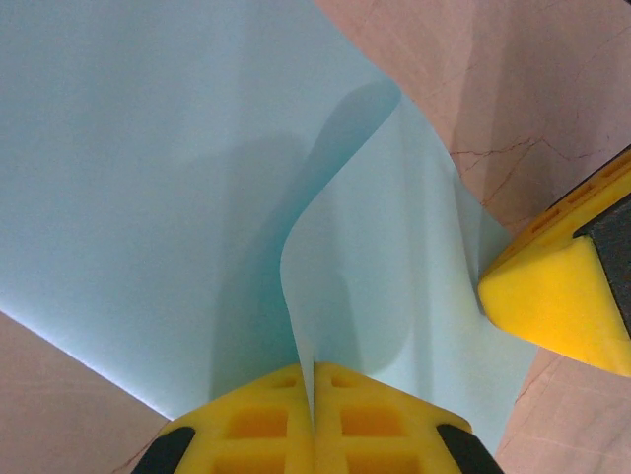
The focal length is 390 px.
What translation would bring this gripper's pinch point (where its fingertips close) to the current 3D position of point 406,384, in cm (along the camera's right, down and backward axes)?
(2.6, 0.5, -1.4)

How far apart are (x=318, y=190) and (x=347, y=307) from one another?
0.03m

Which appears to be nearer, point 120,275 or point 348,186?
point 120,275

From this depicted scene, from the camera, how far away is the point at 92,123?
0.259 feet

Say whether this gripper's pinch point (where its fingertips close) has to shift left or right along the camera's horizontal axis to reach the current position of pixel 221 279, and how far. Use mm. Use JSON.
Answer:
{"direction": "left", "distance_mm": 21}

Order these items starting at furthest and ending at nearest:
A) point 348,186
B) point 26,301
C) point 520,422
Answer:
point 520,422, point 348,186, point 26,301

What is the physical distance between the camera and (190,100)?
0.09 m

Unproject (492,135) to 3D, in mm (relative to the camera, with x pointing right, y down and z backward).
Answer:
(60, -34, -127)

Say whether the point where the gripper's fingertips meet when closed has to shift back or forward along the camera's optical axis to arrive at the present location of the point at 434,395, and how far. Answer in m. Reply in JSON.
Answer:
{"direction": "forward", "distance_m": 0.018}

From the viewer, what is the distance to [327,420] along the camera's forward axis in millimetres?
66

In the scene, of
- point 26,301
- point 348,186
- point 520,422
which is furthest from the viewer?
point 520,422

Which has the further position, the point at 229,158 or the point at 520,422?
the point at 520,422

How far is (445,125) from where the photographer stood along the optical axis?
0.12 metres

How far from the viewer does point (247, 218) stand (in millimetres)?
91

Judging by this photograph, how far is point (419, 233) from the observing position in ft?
0.36

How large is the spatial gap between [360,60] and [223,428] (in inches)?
3.76

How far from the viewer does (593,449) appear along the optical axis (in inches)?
5.53

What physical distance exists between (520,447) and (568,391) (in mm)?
29

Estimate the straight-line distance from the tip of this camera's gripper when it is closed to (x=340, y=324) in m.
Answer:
0.02

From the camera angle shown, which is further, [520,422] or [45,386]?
[520,422]

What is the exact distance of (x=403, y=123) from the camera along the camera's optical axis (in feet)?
0.36

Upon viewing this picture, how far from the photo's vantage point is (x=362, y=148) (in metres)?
0.10

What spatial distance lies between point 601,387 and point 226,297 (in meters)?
0.15

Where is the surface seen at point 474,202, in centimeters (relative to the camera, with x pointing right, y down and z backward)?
(5.2, -1.1, -12.2)

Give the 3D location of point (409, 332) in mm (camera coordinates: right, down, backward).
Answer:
(28, 26, -108)

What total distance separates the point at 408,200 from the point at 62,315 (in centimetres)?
8.7

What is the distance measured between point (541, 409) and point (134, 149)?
0.15 meters
